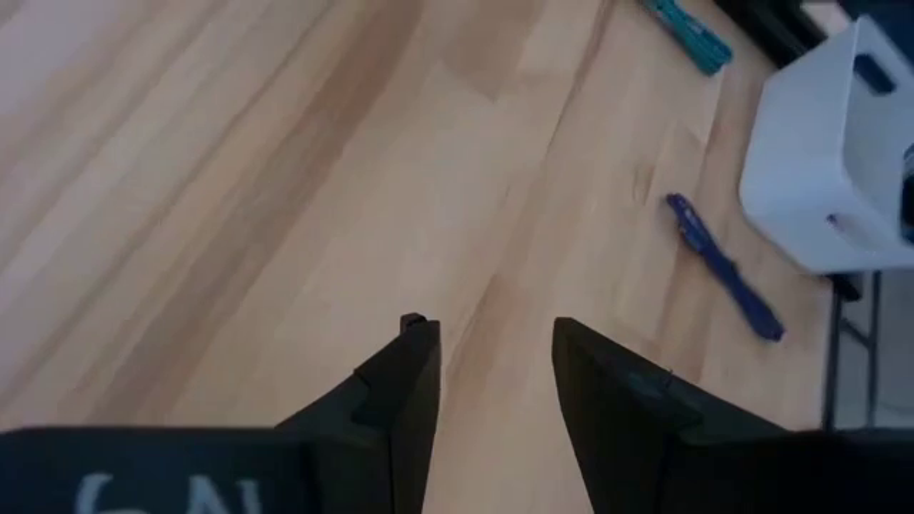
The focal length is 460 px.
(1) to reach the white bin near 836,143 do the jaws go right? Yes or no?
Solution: Yes.
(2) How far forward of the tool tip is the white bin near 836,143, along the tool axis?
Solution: About 25.9 cm.
